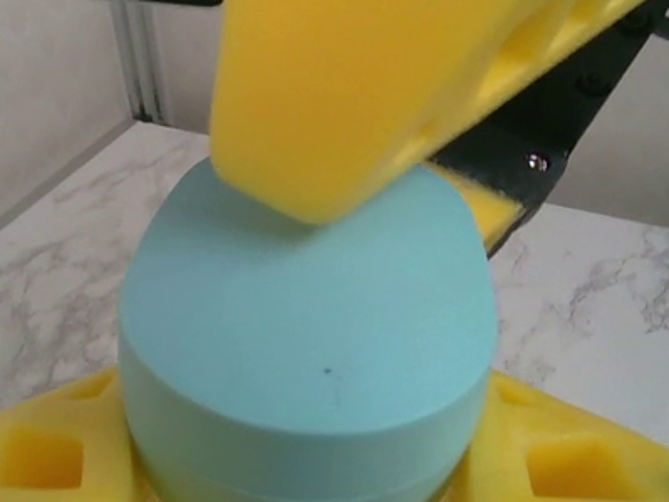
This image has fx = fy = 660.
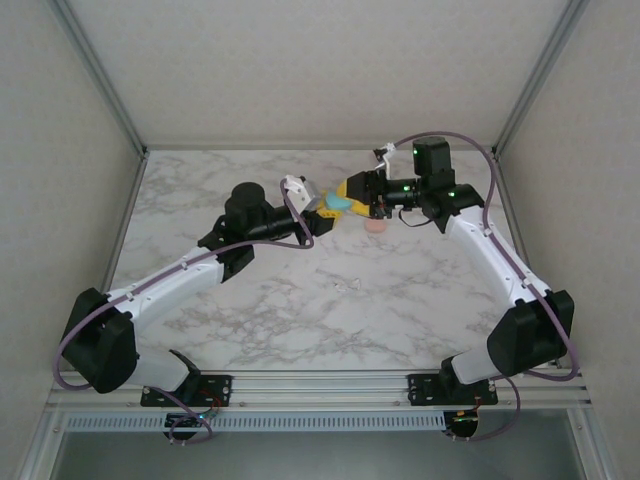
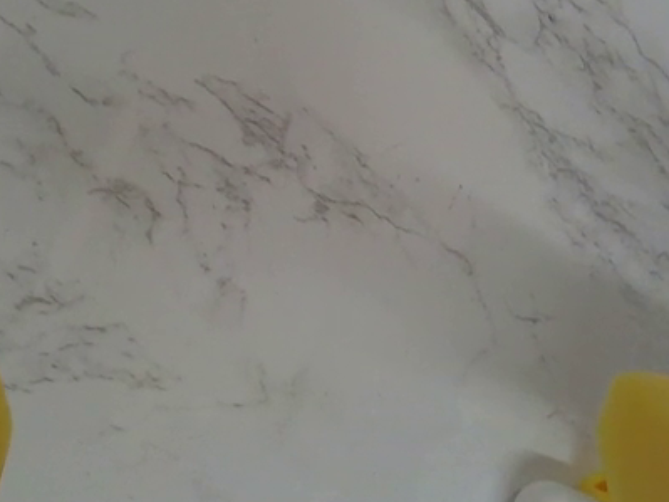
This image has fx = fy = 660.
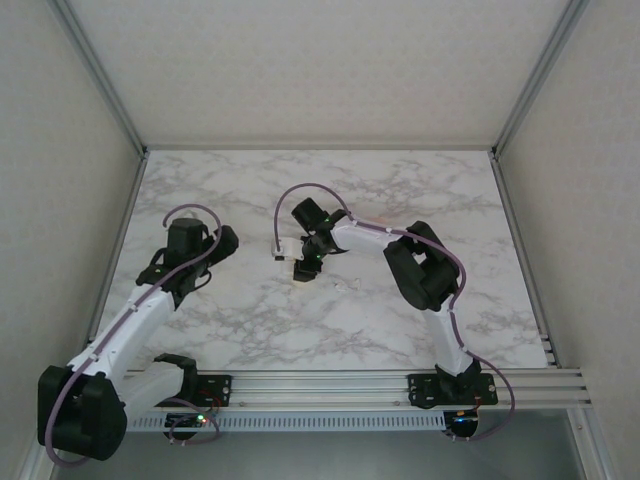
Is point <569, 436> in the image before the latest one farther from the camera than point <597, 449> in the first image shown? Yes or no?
yes
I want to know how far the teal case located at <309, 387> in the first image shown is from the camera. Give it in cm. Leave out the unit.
5.7
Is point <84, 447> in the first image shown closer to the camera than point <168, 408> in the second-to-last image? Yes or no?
yes
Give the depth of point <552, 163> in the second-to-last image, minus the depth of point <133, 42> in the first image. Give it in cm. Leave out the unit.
-47.3
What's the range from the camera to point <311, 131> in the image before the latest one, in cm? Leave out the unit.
24.9
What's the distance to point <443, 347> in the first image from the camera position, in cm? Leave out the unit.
6.3
